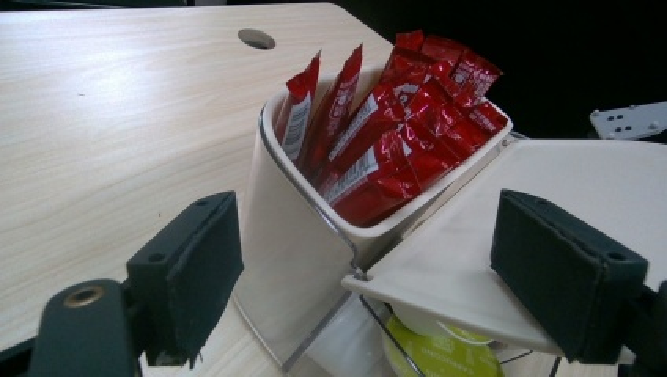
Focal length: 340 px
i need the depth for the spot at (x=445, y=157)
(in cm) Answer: 13.5 centimetres
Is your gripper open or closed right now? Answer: It is open.
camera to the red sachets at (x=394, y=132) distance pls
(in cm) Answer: 12.6 centimetres
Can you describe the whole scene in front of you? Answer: A white container packed with shiny red packets stands on a light wood-grain table, with a flat white panel next to it and something green underneath. Two dark gripper fingers reach in from the left and right, and the background at the top is very dark.
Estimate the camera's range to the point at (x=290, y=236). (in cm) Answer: 13.6 centimetres
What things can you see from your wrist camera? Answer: I can see a white container of red packets, a flat white panel beside it, a green-topped item below, a light wooden table and two dark gripper fingers.
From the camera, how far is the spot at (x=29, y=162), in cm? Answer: 23.1 centimetres
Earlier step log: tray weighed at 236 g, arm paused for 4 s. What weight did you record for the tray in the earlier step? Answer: 236 g
